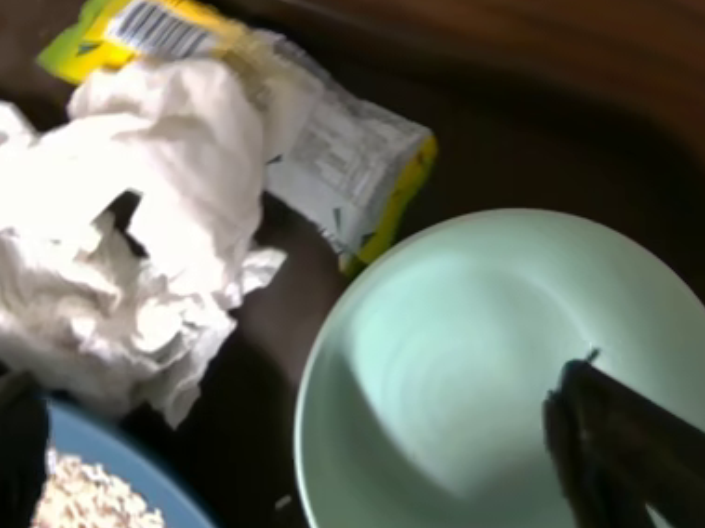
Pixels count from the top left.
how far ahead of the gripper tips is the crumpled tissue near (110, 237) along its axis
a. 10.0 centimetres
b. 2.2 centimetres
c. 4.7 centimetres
a
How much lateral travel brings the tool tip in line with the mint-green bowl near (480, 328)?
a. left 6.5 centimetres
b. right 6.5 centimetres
b
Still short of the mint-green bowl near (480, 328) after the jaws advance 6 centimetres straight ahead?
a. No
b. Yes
b
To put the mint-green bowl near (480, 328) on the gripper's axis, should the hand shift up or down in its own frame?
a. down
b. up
a
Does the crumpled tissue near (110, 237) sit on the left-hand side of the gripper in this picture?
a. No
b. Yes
b
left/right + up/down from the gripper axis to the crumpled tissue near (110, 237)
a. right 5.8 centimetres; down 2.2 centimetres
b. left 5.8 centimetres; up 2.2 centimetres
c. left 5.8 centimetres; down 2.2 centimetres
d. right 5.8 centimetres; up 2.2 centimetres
c
